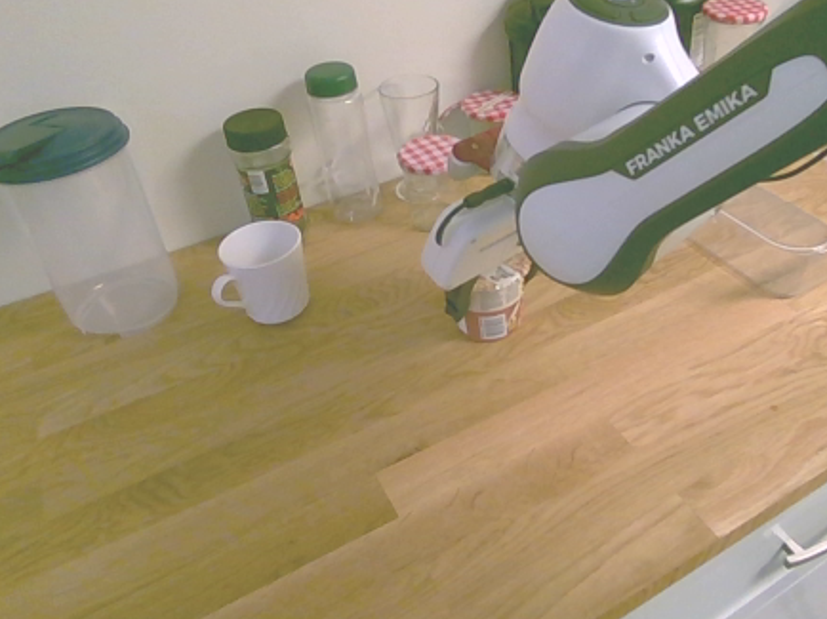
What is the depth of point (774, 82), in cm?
34.4
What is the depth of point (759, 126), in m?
0.357
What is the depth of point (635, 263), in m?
0.435
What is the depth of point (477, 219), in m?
0.581
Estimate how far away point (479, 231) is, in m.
0.580
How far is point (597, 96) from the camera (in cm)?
50.2
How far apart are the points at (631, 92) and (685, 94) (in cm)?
12.4
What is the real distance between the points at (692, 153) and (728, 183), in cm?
2.4
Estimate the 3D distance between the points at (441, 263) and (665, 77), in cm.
22.9
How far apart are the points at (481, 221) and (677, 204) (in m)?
0.211
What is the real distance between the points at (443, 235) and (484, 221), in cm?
3.4
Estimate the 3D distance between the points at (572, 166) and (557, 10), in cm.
12.7
